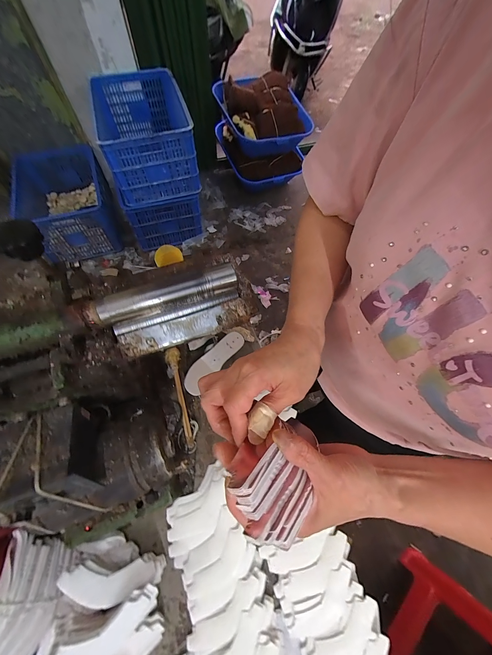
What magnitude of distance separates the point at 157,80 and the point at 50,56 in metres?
0.459

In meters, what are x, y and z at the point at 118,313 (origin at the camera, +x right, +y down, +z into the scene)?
(-0.147, -0.016, 0.288)

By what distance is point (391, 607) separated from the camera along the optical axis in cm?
78.8

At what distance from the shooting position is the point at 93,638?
304 mm

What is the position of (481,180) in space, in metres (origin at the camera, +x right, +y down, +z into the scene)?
(0.138, -0.087, 0.148)

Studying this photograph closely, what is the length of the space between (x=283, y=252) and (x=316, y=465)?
154.2 centimetres

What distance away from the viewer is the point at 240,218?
5.609 ft

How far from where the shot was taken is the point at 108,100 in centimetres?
129.0

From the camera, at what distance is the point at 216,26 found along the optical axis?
74.68 inches

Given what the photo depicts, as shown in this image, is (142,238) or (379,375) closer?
(379,375)

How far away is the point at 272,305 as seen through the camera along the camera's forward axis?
1.411 m

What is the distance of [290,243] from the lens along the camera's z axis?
1.630 metres

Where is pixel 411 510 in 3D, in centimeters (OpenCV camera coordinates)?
(13.0, 14.4, 19.7)

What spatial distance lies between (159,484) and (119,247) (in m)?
1.516

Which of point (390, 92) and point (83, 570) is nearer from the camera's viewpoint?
point (390, 92)

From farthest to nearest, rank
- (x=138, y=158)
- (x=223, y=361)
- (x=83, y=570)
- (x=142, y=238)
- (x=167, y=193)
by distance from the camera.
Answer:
(x=142, y=238) > (x=167, y=193) > (x=138, y=158) > (x=223, y=361) > (x=83, y=570)

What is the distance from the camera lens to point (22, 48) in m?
1.067

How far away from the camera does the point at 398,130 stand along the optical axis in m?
0.186

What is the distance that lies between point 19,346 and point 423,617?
4.179 feet

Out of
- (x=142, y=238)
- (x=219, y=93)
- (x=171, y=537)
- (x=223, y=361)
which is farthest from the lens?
(x=219, y=93)

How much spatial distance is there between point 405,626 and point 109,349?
3.864ft

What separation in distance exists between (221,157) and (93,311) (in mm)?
2191

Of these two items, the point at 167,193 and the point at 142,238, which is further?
the point at 142,238
